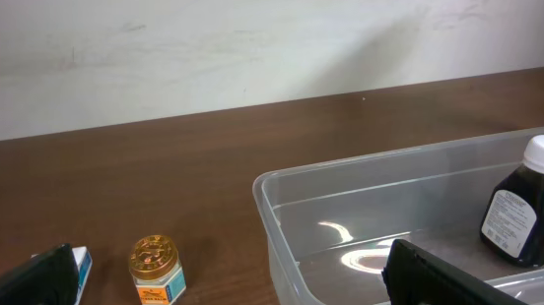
| TCP to the small gold-lidded jar along tool axis | 10.8 cm. |
| left or right from the jaws to the small gold-lidded jar | Left. |
| vertical error from the gripper's centerline to the small gold-lidded jar, wrist view | 12.1 cm down. |
